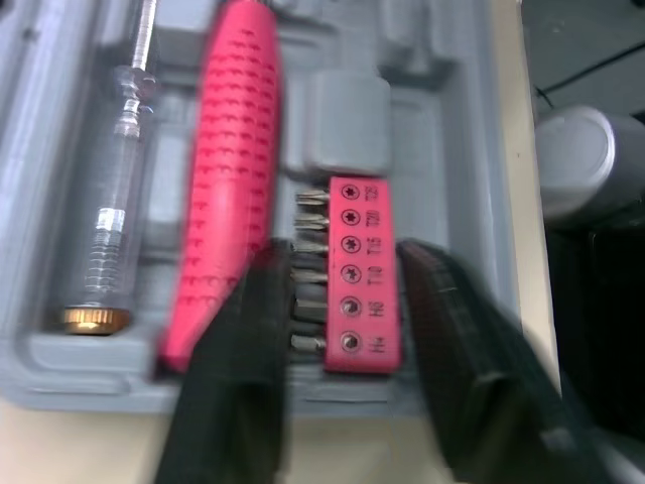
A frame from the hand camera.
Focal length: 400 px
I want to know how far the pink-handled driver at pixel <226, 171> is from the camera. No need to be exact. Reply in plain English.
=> Maybe 95 mm.
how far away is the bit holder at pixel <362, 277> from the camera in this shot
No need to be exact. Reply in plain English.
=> It's 91 mm away.
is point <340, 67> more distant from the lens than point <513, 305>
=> Yep
